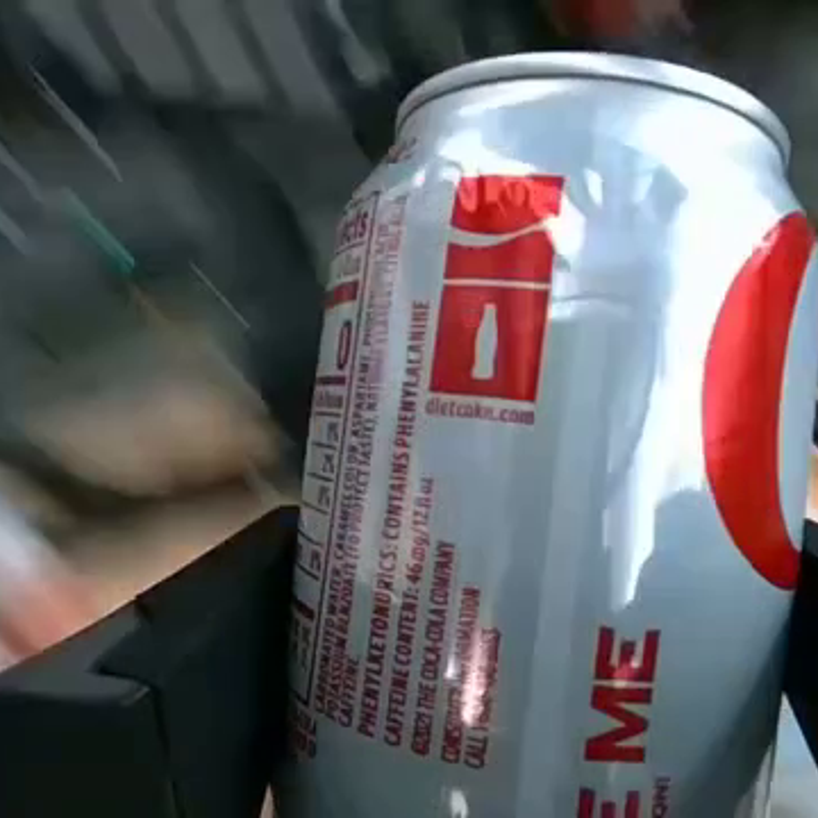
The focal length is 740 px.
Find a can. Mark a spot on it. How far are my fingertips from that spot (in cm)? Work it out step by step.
Where the fingertips would meet: at (545, 534), depth ≈ 10.9 cm
Can: at (569, 373), depth ≈ 7.3 cm
Forward = object depth − fingertip depth = 7.3 − 10.9 = -3.6 cm
Right of the fingertips ≈ -0.1 cm
Down from the fingertips ≈ -2.2 cm
Total distance = √(forward² + right² + down²) = √((-3.6)² + (-0.1)² + (-2.2)²) = 4.2 cm
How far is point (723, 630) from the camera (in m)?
0.076
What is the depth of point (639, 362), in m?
0.074
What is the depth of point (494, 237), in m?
0.075
